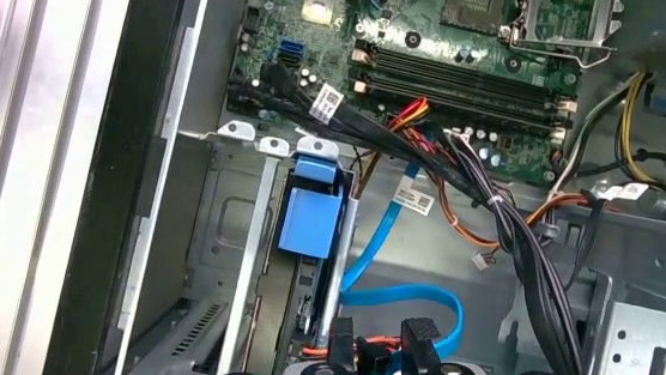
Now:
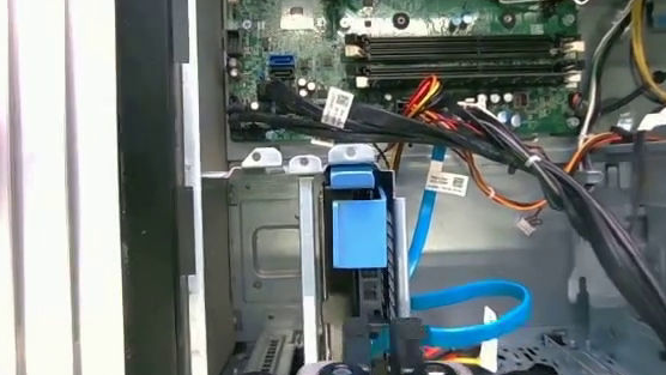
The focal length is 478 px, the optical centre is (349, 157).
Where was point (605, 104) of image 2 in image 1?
[584, 168]
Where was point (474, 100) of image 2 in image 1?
[461, 130]
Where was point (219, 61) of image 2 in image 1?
[234, 33]
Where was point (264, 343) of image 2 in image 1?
[207, 305]
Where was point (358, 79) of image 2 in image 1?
[357, 83]
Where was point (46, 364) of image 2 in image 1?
[1, 272]
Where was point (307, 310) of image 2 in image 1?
[242, 278]
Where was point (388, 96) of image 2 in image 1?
[381, 106]
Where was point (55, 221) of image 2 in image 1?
[45, 141]
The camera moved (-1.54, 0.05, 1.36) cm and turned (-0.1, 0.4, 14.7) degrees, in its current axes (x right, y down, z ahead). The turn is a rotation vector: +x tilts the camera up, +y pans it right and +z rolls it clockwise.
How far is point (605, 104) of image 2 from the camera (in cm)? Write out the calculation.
In image 1: (584, 168)
Lens distortion: small
With the camera's turn undone = (584, 168) rotated by (0.1, -0.4, -14.7) degrees = (575, 108)
Disparity in x = 575 - 605 = -30 px
Pixels from centre = 575 - 349 = 226 px
Depth = (focal length · move right - pixels from centre · move ahead) / disparity = (478 · (-1.54) - 226 · 1.36) / (-30) = (-736.12 - 307.36) / (-30) = -1043.48 / (-30) = 34.8 cm
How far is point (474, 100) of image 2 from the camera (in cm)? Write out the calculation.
In image 1: (461, 130)
Lens distortion: small
With the camera's turn undone = (461, 130) rotated by (0.1, -0.4, -14.7) degrees = (447, 102)
Disparity in x = 447 - 474 = -27 px
Pixels from centre = 447 - 349 = 98 px
Depth = (focal length · move right - pixels from centre · move ahead) / disparity = (478 · (-1.54) - 98 · 1.36) / (-27) = (-736.12 - 133.28) / (-27) = -869.4 / (-27) = 32.2 cm
